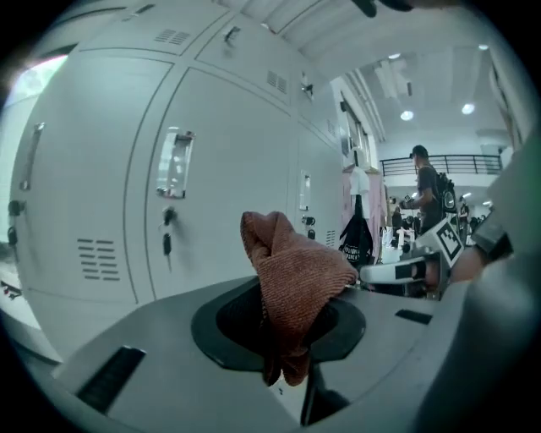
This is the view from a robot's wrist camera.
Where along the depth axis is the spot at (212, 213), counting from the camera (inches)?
7.7 inches

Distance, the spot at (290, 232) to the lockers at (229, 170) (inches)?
6.5 inches

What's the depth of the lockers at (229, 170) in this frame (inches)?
8.2 inches

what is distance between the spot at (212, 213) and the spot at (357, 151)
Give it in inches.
55.3 inches

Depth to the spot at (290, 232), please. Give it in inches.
4.0 inches

